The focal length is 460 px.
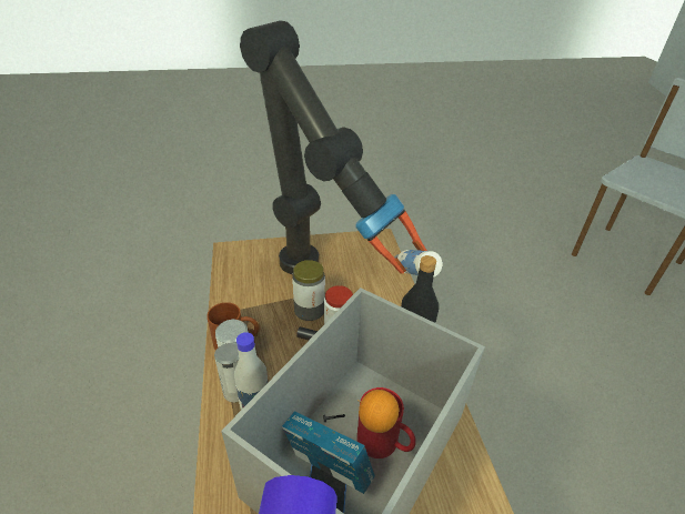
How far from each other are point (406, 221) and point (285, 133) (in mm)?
343

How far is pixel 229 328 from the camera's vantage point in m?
0.96

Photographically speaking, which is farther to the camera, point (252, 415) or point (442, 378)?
point (442, 378)

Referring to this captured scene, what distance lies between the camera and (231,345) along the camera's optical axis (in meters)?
0.91

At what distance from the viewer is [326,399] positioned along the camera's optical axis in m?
0.97

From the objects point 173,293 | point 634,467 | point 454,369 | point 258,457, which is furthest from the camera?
point 173,293

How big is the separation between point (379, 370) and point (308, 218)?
17.03 inches

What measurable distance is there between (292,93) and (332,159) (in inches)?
6.55

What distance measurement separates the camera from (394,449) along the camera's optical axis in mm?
879

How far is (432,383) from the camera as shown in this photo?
3.064ft

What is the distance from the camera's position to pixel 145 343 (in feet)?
6.30

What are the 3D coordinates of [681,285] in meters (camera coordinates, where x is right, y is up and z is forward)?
(1.680, -0.143, 2.298)

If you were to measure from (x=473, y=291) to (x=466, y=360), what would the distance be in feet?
4.73

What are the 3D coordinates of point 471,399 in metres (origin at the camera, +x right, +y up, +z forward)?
(0.490, -0.541, 1.757)

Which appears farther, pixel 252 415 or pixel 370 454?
pixel 370 454

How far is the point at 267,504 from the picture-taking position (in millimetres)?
440

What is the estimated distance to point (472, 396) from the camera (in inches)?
69.49

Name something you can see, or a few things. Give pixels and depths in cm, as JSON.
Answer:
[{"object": "jar", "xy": [309, 290], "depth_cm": 107.1}, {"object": "bottle", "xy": [249, 370], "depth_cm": 82.0}, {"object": "can", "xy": [227, 369], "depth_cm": 88.5}, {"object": "box", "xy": [330, 451], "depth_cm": 76.0}]
